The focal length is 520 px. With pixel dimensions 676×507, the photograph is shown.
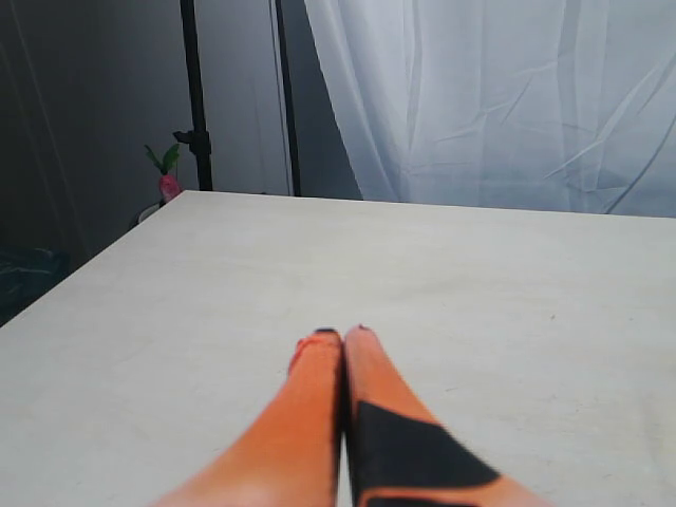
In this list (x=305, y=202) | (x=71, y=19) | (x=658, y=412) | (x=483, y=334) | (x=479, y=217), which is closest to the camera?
(x=658, y=412)

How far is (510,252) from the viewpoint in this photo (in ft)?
1.86

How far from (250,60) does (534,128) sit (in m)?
0.56

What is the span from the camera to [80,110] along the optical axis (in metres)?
1.30

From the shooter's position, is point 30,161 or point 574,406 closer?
point 574,406

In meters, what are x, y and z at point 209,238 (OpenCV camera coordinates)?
(-0.152, 0.010, 0.623)

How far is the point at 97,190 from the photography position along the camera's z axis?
4.600 feet

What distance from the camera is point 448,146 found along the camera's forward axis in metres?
0.75

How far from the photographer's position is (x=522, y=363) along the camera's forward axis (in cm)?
41.2

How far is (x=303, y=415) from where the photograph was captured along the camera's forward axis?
0.08m

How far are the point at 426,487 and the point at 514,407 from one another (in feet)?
1.14

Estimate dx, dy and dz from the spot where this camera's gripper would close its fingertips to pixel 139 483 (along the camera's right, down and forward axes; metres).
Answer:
(-0.123, 0.125, 0.205)

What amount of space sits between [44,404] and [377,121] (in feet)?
1.83

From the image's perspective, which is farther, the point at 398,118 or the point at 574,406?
the point at 398,118

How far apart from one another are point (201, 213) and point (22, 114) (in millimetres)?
960

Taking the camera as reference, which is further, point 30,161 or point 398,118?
point 30,161

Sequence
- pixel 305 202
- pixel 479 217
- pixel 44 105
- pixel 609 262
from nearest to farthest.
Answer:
pixel 609 262
pixel 479 217
pixel 305 202
pixel 44 105

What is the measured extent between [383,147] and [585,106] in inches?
10.93

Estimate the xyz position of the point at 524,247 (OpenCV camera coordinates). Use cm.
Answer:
(20.7, 2.0, 57.6)

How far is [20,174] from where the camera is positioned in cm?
144.0

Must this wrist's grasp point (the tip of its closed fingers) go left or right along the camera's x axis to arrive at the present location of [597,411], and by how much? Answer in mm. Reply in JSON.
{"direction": "right", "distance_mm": 180}

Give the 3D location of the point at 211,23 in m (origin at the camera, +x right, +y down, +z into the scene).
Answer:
(-0.240, -0.395, 1.007)

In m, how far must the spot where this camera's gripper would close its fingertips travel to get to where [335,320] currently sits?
0.35

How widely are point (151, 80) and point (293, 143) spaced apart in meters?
0.40

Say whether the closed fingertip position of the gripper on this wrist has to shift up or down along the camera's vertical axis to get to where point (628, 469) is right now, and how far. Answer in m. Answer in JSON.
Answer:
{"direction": "down", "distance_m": 0.117}

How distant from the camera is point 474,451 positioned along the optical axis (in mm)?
340

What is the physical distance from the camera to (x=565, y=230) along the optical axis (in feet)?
2.00
